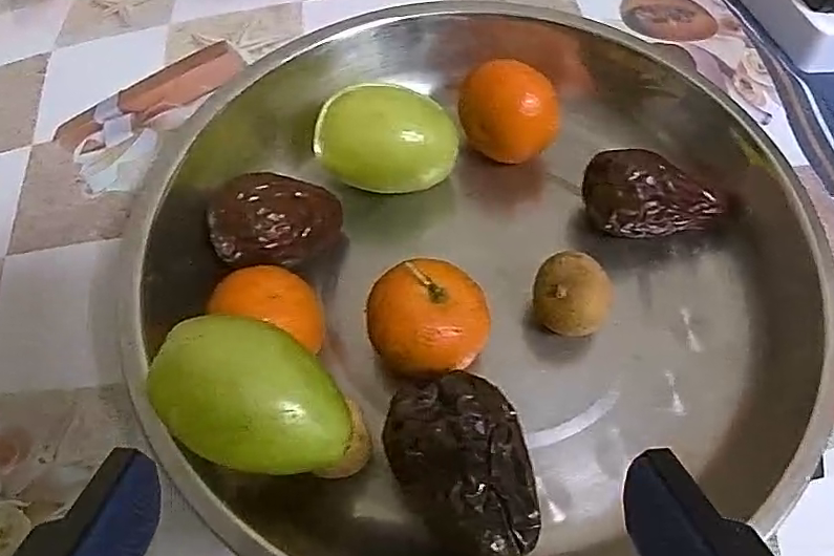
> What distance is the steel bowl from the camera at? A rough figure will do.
About 199 mm
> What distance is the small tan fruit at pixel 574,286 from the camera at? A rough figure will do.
About 189 mm
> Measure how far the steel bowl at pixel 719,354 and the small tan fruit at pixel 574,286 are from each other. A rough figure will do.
About 63 mm
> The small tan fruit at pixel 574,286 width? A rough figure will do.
About 25 mm
